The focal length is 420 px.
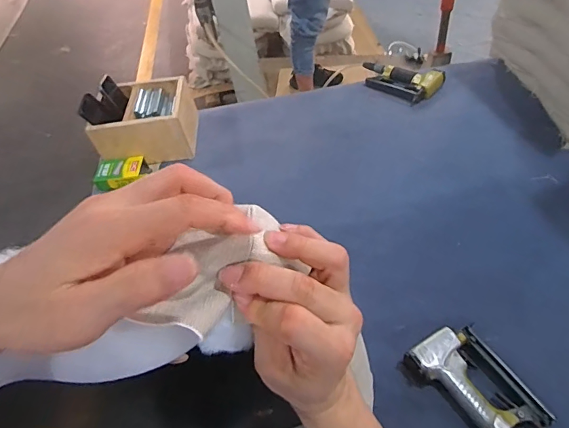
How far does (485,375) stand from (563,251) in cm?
30.7

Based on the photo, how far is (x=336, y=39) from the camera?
7.710 feet

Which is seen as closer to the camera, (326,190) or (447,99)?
(326,190)

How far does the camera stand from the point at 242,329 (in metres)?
0.299

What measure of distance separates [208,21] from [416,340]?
1337mm

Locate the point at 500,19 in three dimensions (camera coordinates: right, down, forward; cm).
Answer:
(61.1, -54.7, 110.7)

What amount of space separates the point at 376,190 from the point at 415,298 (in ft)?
0.866

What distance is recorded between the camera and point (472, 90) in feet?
3.761

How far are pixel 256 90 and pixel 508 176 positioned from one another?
44.79 inches

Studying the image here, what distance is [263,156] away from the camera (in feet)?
3.369

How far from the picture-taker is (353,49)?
243.7 cm

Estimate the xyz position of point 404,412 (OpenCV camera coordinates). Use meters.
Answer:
(0.198, 0.322, 0.678)

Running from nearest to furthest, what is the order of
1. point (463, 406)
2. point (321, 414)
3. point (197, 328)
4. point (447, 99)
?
point (197, 328)
point (321, 414)
point (463, 406)
point (447, 99)

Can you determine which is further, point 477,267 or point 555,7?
point 555,7

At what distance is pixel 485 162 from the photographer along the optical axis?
960 mm

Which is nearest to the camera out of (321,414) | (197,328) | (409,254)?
(197,328)

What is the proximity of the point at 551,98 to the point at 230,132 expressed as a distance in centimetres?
82.5

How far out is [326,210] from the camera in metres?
0.906

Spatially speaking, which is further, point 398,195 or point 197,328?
point 398,195

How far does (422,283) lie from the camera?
77.7cm

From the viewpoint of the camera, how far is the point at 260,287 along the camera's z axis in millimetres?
275

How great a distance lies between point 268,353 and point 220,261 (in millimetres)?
73

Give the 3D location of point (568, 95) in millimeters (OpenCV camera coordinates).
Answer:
(679, -282, 931)
